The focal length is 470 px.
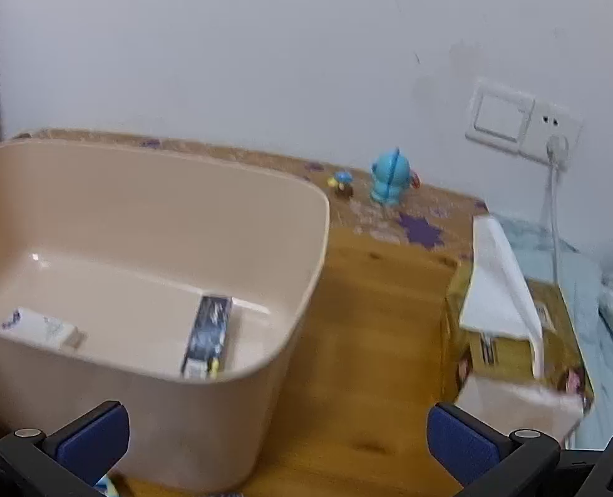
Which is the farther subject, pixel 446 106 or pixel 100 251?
pixel 446 106

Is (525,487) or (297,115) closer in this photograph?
(525,487)

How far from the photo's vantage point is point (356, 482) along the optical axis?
0.260 m

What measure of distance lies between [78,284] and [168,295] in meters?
0.084

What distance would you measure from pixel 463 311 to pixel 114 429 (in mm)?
268

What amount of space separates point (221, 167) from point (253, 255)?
0.073m

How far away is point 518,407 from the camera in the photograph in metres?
0.276

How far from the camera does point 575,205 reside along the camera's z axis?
65.6 centimetres

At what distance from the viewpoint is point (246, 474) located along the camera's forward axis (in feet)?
0.769

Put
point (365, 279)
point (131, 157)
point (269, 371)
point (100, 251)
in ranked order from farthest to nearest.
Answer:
point (365, 279) → point (100, 251) → point (131, 157) → point (269, 371)

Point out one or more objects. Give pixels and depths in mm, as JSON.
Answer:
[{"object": "beige plastic bin", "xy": [188, 402], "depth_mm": 171}, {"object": "white box", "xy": [41, 327], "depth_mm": 304}, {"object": "yellow tissue box", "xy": [514, 346], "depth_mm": 287}, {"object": "long black box", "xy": [208, 336], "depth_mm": 316}]

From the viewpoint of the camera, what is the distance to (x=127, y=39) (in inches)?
24.58

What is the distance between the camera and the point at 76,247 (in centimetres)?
39.0

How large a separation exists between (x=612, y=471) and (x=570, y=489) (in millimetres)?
12

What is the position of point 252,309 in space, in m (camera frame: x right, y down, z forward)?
(-0.043, 0.049, 0.373)

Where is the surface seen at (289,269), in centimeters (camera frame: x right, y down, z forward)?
(-1.3, 1.5, 35.0)

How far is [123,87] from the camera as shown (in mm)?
664

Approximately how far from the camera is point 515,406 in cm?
27.6
